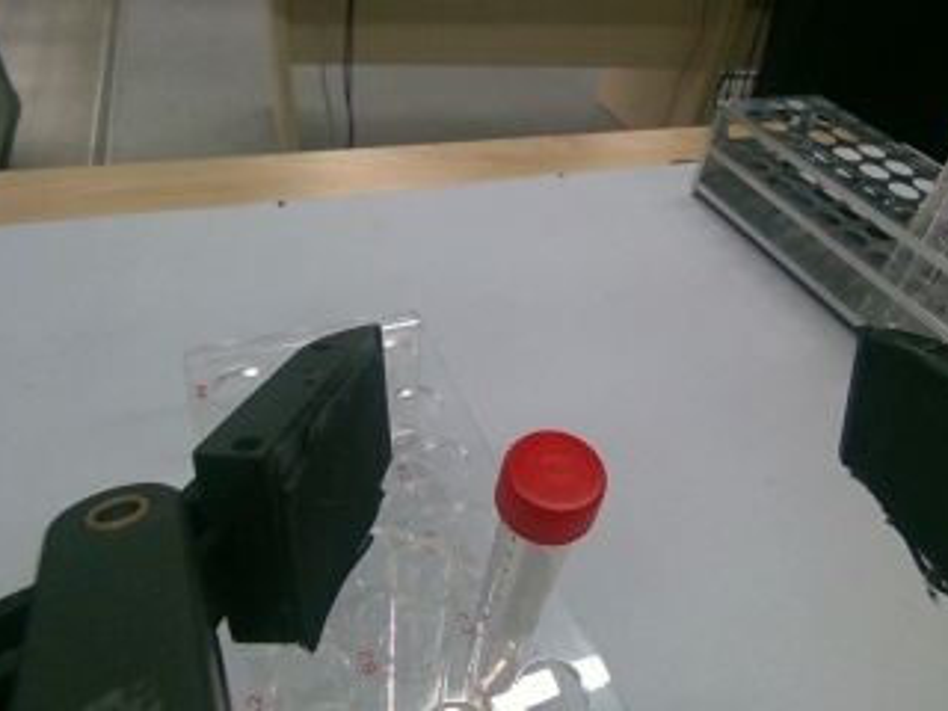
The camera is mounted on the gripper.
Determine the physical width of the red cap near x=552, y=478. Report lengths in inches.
0.8 in

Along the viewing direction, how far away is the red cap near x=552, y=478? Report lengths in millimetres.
124 mm

